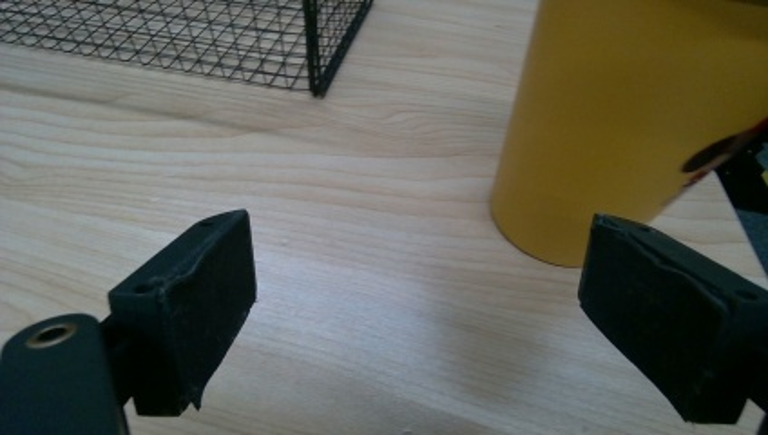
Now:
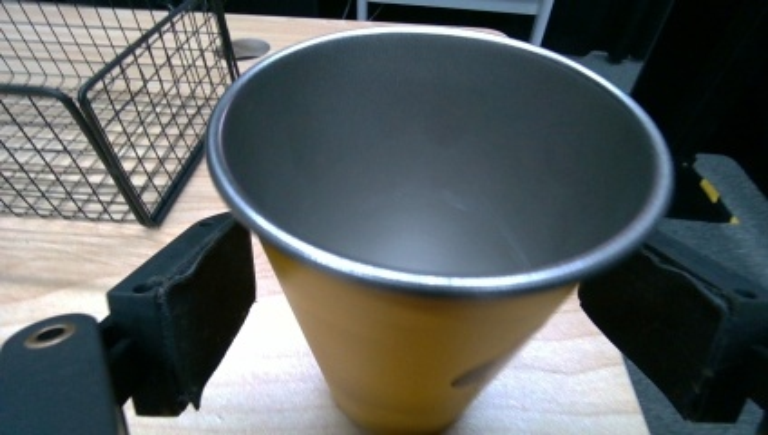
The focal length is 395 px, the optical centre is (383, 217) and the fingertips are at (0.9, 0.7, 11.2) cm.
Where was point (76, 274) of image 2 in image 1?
[262, 124]
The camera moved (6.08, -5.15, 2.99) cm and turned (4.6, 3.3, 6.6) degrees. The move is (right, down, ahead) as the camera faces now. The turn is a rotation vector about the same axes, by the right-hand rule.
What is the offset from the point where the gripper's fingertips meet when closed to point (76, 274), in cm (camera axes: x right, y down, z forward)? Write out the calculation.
Same point in image 1: (262, 124)
Lens distortion: small
With the camera's turn undone = (262, 124) rotated by (-4.6, -3.3, -6.6) degrees = (230, 171)
Shift in x = 230 − 76 = 154 px
Pixels from centre = 230 − 383 = -153 px
Depth = (focal length × move right − pixels from centre × move ahead) ÷ shift = (395 × 6.08 − (-153) × 2.99) ÷ 154 = (2401.6 − (-457.47)) ÷ 154 = 2859.07 ÷ 154 = 18.6 cm
Right of the camera = (x − centre x) × depth ÷ focal length = (76 − 383) × 18.6 ÷ 395 = -14.5 cm
Down from the camera = (y − centre y) × depth ÷ focal length = (274 − 217) × 18.6 ÷ 395 = 2.7 cm
From the fingertips = (right, down, depth) − fingertips = (-14.5, 2.7, 18.6) − (0.9, 0.7, 11.2) = (-15.4, 2.0, 7.4) cm
Between the fingers? no
